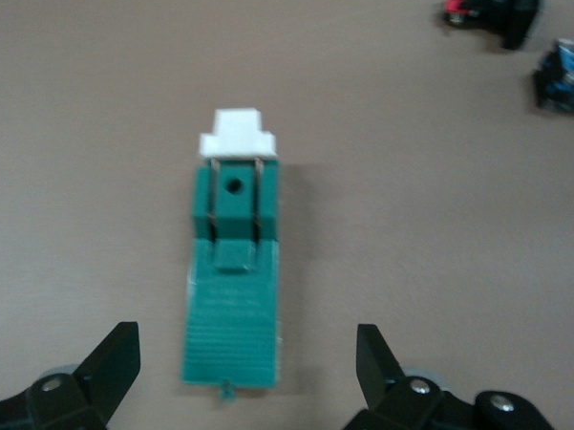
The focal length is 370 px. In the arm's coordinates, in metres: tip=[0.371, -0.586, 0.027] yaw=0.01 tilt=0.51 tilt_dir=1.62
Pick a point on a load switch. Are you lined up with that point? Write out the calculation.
Load switch: at (235, 288)
Going straight down, the gripper lands at: (249, 345)
Error right in the picture ≈ -0.007 m
Error up in the picture ≈ 0.026 m
Picture right, in the arm's axes = (cos(yaw), sin(yaw)) = (cos(0.01), sin(0.01)) = (1.000, 0.010)
Picture up, in the arm's axes = (-sin(yaw), cos(yaw)) = (-0.010, 1.000)
Move = error right · picture right + error up · picture up = -0.007 · (1.000, 0.010) + 0.026 · (-0.010, 1.000) = (-0.007, 0.026) m
Target = tip + move = (0.371, -0.586) + (-0.007, 0.026) = (0.364, -0.560) m
Length of the move = √((-0.007)² + 0.026²) = 0.027 m
Lined up (within 0.02 m)? 0.027 ≥ 0.02, so no
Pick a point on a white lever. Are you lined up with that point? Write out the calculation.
White lever: at (237, 138)
Going straight down, the gripper lands at: (249, 345)
Error right in the picture ≈ -0.005 m
Error up in the picture ≈ 0.100 m
Picture right, in the arm's axes = (cos(yaw), sin(yaw)) = (cos(0.01), sin(0.01)) = (1.000, 0.010)
Picture up, in the arm's axes = (-sin(yaw), cos(yaw)) = (-0.010, 1.000)
Move = error right · picture right + error up · picture up = -0.005 · (1.000, 0.010) + 0.100 · (-0.010, 1.000) = (-0.006, 0.100) m
Target = tip + move = (0.371, -0.586) + (-0.006, 0.100) = (0.365, -0.486) m
Length of the move = √((-0.006)² + 0.100²) = 0.100 m
Lined up (within 0.02 m)? 0.100 ≥ 0.02, so no
